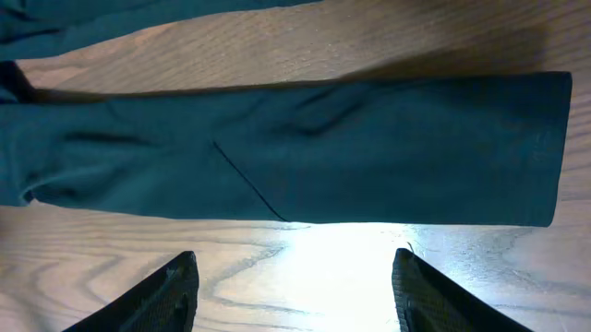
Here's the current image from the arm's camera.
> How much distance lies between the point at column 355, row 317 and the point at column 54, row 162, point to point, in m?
It comes to 0.295 metres.
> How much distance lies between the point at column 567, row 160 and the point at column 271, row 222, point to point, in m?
It comes to 0.182 metres.
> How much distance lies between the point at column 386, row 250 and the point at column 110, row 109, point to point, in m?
It comes to 0.244 metres.
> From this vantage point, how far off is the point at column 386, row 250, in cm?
About 20.3 centimetres from the camera.
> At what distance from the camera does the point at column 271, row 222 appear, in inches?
Roughly 9.1 inches from the viewpoint.
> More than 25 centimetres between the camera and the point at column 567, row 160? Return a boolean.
False
